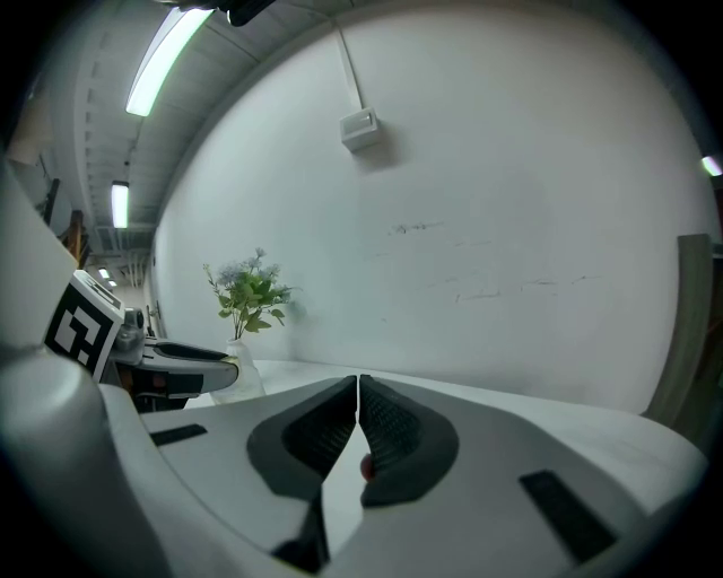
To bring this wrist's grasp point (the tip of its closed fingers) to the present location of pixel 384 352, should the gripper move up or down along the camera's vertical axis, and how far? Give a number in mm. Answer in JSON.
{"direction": "down", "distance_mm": 84}

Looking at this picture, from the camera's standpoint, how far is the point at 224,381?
0.137 meters

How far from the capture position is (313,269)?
0.419 metres

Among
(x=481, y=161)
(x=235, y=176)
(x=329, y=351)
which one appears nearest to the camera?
(x=481, y=161)

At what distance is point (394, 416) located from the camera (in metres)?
0.072

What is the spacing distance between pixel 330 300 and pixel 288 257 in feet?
0.576

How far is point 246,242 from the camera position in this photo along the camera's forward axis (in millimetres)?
523

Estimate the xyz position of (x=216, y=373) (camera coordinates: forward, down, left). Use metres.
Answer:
(0.131, 0.081, 0.143)

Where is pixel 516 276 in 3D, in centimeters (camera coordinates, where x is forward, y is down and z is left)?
(24.8, -2.9, -28.9)

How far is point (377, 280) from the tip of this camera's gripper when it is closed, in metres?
0.266

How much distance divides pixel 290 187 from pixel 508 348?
0.655m

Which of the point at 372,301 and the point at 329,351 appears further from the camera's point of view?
the point at 329,351

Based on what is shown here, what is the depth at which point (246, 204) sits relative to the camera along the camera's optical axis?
50.8cm

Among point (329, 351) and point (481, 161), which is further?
point (329, 351)

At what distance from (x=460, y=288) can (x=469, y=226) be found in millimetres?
118

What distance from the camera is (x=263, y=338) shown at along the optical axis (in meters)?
0.539

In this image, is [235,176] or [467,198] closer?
[467,198]

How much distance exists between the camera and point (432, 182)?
28.8 cm

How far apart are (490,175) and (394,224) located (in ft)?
0.712

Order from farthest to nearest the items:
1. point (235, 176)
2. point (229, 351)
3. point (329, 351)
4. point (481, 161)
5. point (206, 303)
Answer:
point (206, 303) → point (235, 176) → point (329, 351) → point (229, 351) → point (481, 161)

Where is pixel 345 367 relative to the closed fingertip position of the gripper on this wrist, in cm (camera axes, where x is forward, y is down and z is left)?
(30.3, 13.9, 3.1)

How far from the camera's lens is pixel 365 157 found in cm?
33.1

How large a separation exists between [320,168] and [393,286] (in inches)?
13.87

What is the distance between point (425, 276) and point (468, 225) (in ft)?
0.417

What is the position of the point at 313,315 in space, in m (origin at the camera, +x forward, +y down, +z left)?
(0.436, 0.062, 0.122)

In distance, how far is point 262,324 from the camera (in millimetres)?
391

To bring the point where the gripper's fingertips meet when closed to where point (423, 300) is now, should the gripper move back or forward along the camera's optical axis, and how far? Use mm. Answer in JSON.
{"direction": "forward", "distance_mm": 219}
